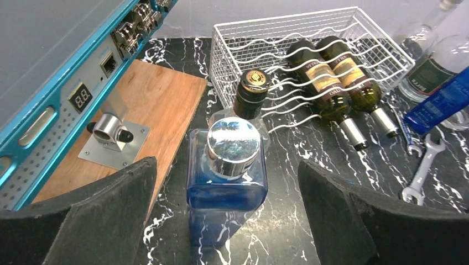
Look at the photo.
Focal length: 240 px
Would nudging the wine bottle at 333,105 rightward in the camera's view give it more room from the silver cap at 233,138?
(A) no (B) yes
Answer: B
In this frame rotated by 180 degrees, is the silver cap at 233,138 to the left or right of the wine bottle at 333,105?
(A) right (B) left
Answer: A
